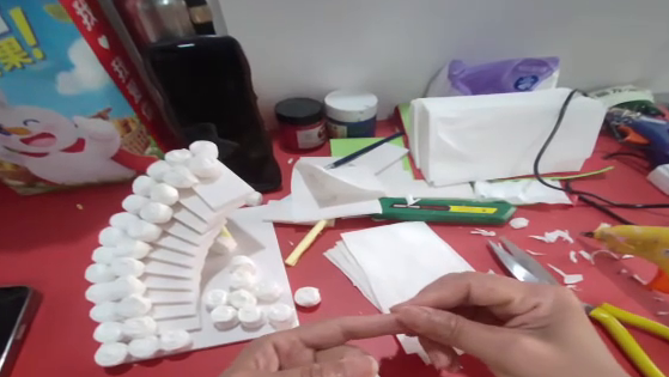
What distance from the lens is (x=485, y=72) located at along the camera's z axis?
17.69 inches

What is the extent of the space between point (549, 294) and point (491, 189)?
24.2cm

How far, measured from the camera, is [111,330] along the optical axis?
0.238 m

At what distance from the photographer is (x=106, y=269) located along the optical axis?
26.5cm

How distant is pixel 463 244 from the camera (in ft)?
1.089

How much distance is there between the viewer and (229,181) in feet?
0.996

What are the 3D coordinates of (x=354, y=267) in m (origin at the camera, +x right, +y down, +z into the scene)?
(0.017, 0.087, 0.304)

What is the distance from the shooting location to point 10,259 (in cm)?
33.9

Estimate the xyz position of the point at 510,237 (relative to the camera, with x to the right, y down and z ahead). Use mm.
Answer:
(164, 59, 341)

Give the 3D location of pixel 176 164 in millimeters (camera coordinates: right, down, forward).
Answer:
(-121, -21, 305)

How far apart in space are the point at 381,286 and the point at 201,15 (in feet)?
1.020

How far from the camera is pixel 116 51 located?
1.213 feet

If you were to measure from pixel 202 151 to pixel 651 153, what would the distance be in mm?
461

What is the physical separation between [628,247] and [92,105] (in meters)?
0.457

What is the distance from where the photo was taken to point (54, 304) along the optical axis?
28.9cm

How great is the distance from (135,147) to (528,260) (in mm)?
394

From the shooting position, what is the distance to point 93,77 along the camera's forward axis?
34.4 centimetres
